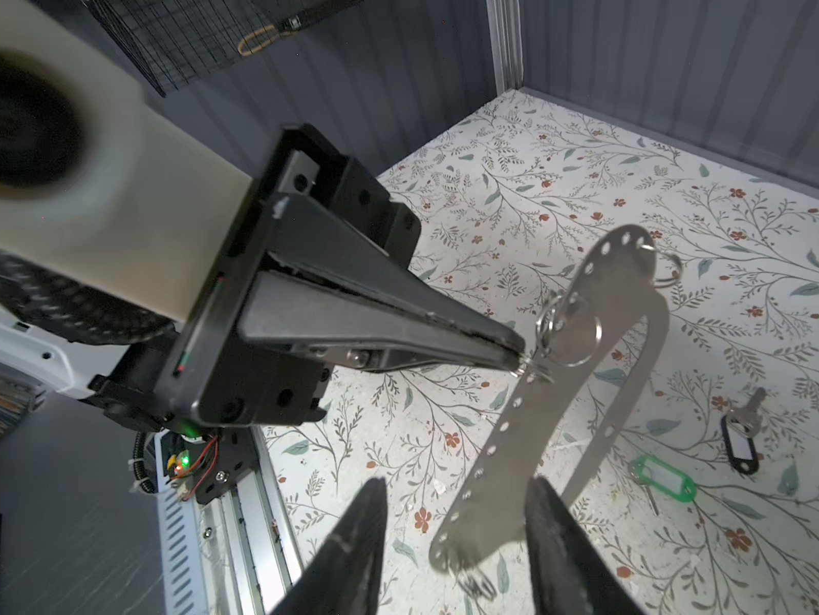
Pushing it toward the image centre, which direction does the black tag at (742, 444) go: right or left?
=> left
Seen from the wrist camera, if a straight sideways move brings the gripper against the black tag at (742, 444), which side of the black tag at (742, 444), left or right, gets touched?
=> left
